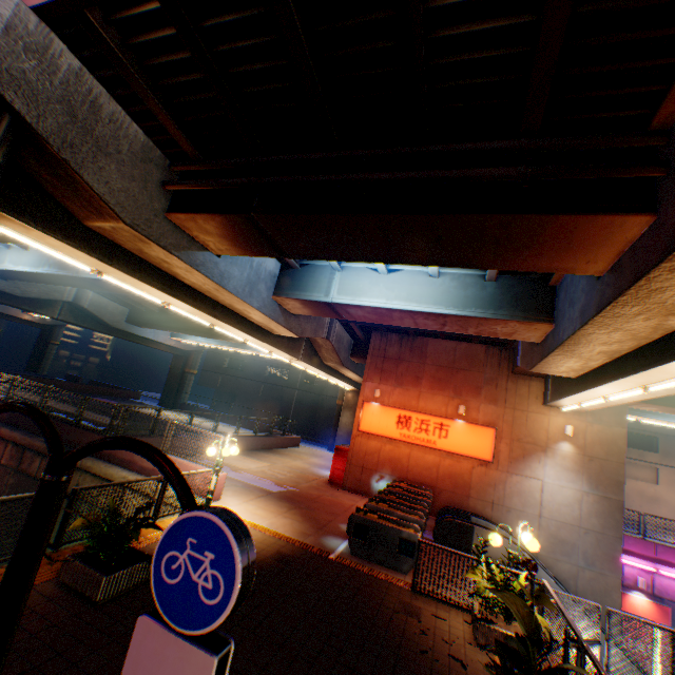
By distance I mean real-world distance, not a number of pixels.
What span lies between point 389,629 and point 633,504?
40.1 m

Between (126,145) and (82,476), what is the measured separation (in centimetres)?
1250

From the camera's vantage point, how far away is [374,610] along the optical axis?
7172 millimetres

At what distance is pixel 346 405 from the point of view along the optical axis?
107ft

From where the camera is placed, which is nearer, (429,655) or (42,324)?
(429,655)

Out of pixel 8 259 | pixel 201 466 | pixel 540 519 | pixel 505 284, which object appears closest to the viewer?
pixel 505 284

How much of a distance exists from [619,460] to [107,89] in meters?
21.6

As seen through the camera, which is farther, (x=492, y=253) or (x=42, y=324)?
(x=42, y=324)

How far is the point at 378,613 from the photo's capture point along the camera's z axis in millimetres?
7082

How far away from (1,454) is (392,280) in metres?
18.5

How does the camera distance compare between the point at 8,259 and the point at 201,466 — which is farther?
the point at 8,259

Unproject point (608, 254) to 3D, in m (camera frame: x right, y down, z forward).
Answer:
(4.95, -1.52, 6.18)

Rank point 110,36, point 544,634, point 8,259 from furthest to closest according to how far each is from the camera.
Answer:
point 8,259
point 544,634
point 110,36

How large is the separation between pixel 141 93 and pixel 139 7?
4.64 feet

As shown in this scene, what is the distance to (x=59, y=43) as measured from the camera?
5910mm

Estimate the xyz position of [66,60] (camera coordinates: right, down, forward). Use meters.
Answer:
(-4.84, -4.96, 6.04)

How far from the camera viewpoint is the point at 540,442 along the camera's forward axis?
15773 millimetres

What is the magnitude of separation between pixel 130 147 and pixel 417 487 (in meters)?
16.9

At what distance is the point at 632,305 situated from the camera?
608cm

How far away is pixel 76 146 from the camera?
6352 mm

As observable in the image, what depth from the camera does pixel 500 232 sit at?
6227 millimetres

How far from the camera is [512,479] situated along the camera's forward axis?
51.6 feet

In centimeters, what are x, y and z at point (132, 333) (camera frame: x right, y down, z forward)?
(-2000, -36, 3291)
